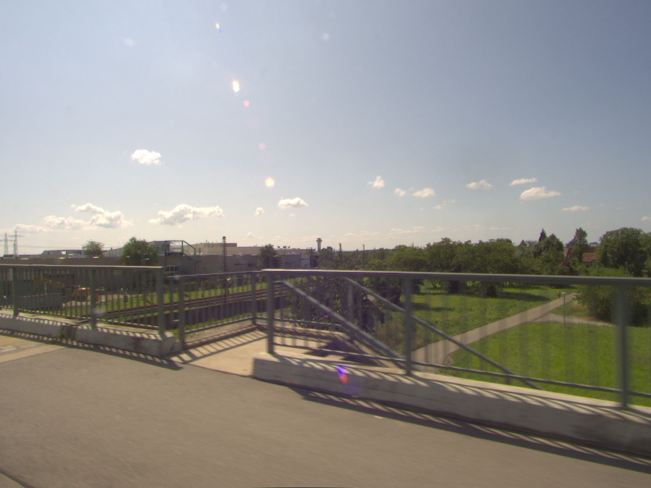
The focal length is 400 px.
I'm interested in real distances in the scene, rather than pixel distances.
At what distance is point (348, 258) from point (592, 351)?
77.9ft

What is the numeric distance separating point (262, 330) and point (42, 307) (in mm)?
41533

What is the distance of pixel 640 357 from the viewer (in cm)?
3534

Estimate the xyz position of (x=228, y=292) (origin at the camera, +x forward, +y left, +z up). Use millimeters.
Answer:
(6398, 1581, -755)

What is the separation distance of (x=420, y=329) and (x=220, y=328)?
24075mm

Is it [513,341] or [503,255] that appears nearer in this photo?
[513,341]

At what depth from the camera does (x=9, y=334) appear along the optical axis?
642 centimetres

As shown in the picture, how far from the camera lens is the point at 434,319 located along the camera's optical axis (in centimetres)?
5120

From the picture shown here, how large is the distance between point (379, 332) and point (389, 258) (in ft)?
122

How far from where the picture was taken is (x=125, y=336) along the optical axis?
43.8 metres

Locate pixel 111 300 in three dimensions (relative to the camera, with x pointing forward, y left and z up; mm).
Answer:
(5717, 3174, -800)

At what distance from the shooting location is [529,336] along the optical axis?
44.0m

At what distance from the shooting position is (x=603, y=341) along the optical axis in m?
41.7

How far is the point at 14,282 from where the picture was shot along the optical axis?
23.3 ft

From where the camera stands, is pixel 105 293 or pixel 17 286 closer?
pixel 105 293

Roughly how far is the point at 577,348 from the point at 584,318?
23.8 m

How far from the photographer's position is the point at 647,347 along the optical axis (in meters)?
39.5

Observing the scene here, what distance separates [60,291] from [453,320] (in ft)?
165

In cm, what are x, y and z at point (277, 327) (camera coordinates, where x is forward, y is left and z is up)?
(4992, 610, -1009)

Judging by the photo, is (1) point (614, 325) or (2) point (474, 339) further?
(1) point (614, 325)

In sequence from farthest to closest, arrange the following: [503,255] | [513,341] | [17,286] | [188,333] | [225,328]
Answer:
[503,255] → [225,328] → [188,333] → [513,341] → [17,286]

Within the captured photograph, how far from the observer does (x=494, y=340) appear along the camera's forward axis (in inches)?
1616

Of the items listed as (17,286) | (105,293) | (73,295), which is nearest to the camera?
(105,293)
